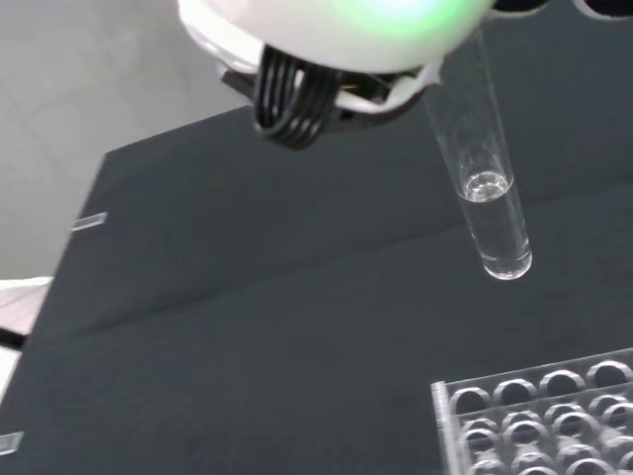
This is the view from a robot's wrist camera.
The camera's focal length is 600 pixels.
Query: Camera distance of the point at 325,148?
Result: 65.9 cm
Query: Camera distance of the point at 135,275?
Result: 61.2 cm
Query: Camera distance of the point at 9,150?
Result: 132.3 cm
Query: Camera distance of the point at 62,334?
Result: 58.4 cm
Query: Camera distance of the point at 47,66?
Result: 117.1 cm
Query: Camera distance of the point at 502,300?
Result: 44.6 cm
